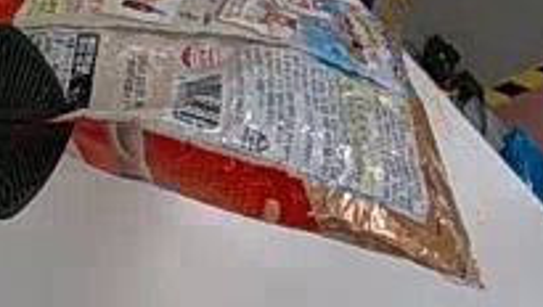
<question>For the surface at x=456, y=62 and the surface at x=433, y=96, how much farther from the camera is the first? Tell me briefly.</question>
<answer>165.5 centimetres behind.</answer>
<question>Out of the surface at x=496, y=215 and the surface at x=517, y=56, which is closer in? Answer in a sentence.</question>
<answer>The surface at x=496, y=215 is closer to the camera.</answer>
<question>hey which is further back, the surface at x=509, y=146 or the surface at x=496, y=175
Tell me briefly.</question>
<answer>The surface at x=509, y=146, I'd say.</answer>
<question>Estimate the camera's range to the surface at x=152, y=247. Tell me briefly.</question>
<answer>Roughly 35.4 centimetres.</answer>
